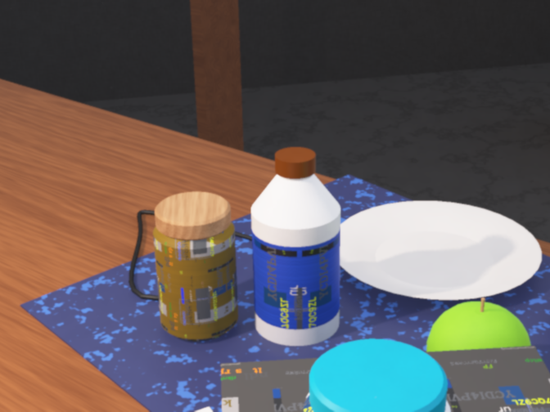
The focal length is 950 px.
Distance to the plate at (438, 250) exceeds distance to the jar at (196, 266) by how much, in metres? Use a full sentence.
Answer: Relative to the camera, the plate at (438, 250) is deeper than the jar at (196, 266) by 0.153 metres.
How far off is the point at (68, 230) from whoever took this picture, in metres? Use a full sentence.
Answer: In this image, the depth of the point at (68, 230) is roughly 0.919 metres.
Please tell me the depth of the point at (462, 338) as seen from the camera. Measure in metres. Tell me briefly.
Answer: The depth of the point at (462, 338) is 0.633 metres.
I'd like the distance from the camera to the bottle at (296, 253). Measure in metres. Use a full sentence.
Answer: The estimated depth of the bottle at (296, 253) from the camera is 0.695 metres.
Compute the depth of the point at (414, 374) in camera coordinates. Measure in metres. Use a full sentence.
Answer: The estimated depth of the point at (414, 374) from the camera is 0.437 metres.
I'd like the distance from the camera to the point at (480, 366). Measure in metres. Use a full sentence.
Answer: Measured from the camera, the point at (480, 366) is 0.578 metres away.
